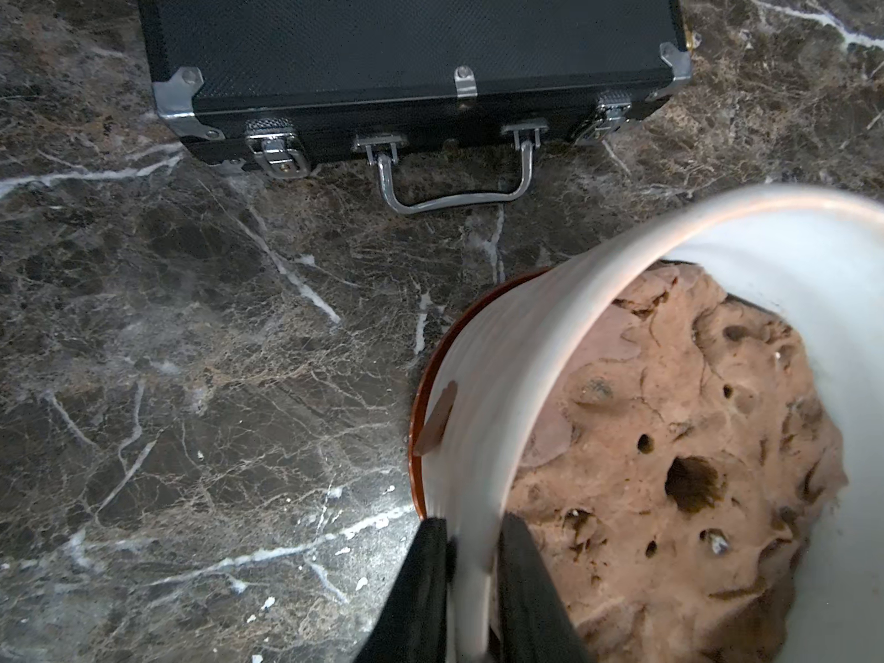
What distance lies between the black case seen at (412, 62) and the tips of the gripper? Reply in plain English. The fingertips are 8.3 inches from the black case.
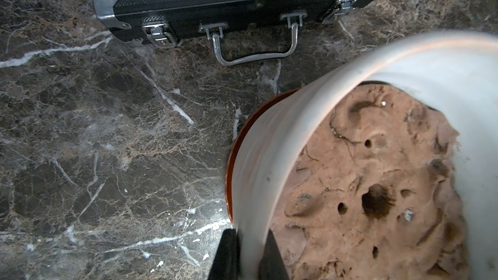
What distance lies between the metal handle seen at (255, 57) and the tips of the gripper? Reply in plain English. The fingertips are 7.7 inches from the metal handle seen at (255, 57).
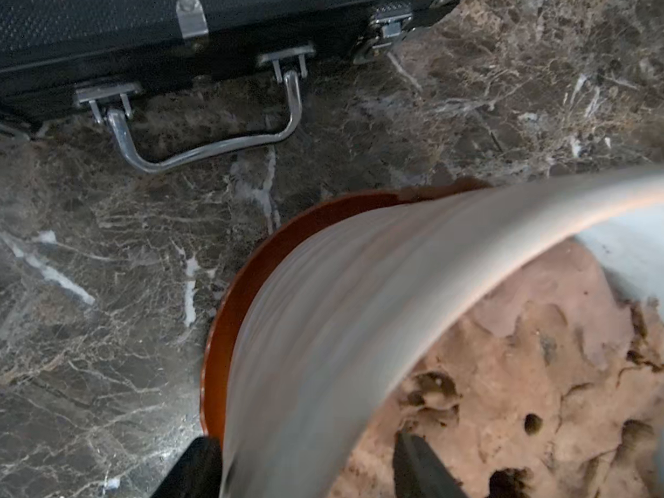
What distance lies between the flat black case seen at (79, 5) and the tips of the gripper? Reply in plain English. The fingertips are 7.0 inches from the flat black case seen at (79, 5).
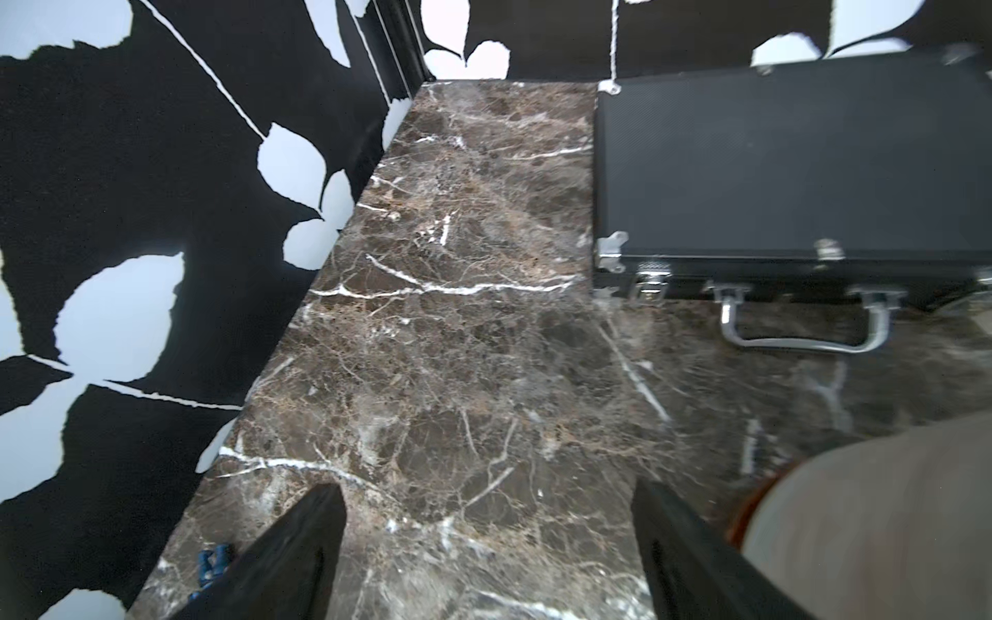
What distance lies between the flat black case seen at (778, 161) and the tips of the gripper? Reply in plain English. The fingertips are 12.9 inches from the flat black case.
